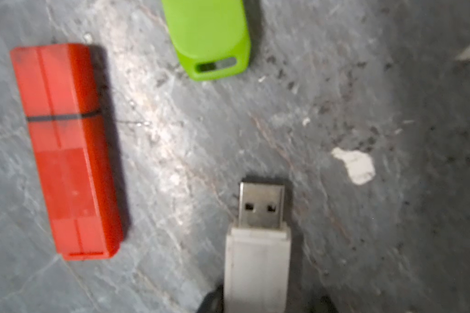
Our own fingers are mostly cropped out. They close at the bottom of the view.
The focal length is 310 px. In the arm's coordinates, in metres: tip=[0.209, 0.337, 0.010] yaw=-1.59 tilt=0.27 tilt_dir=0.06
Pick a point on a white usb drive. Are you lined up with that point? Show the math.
White usb drive: pixel (258, 286)
Spot straight below the gripper: (272, 308)
Offset right in the image ≈ -0.003 m
Offset up in the image ≈ 0.012 m
Image right, in the arm's axes = (cos(yaw), sin(yaw)) = (cos(-1.59), sin(-1.59)) = (-0.019, -1.000)
Image up, in the arm's axes = (-sin(yaw), cos(yaw)) = (1.000, -0.019)
Move = offset right * image right + offset up * image up = -0.003 * (-0.019, -1.000) + 0.012 * (1.000, -0.019) = (0.012, 0.003) m
New position = tip + move = (0.209, 0.337) + (0.012, 0.003) = (0.221, 0.340) m
Distance to move = sqrt(0.012^2 + 0.003^2) = 0.012 m
Lined up (within 0.02 m)? 0.012 < 0.02, so yes
